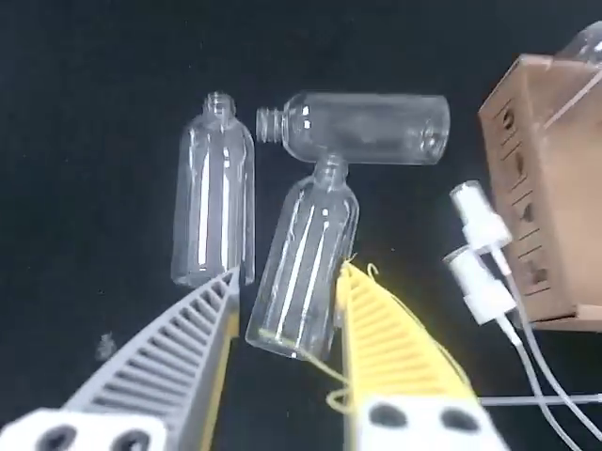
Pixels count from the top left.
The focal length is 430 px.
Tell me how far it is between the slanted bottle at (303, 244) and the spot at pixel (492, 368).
124 millimeters
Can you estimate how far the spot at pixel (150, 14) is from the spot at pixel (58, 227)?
183 millimeters
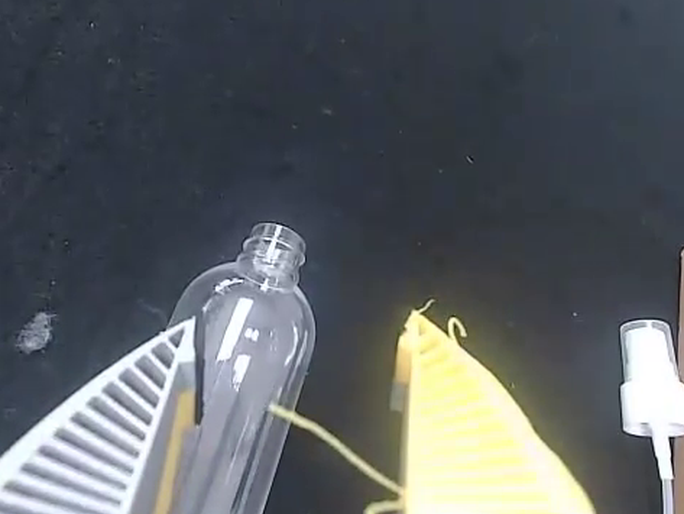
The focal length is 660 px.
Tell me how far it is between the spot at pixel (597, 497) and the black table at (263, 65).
202 millimeters
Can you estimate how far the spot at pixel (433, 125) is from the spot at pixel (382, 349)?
105 millimeters
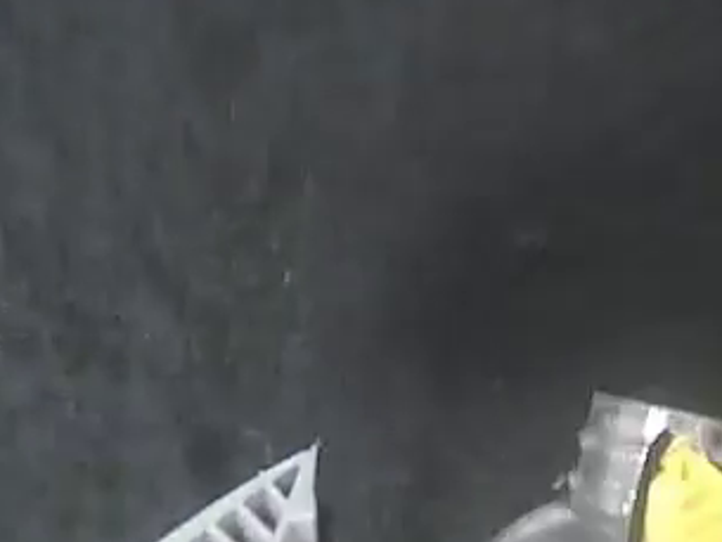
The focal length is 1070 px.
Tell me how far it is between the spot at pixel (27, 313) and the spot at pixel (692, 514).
89 millimeters
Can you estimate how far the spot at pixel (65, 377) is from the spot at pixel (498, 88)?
69 millimeters
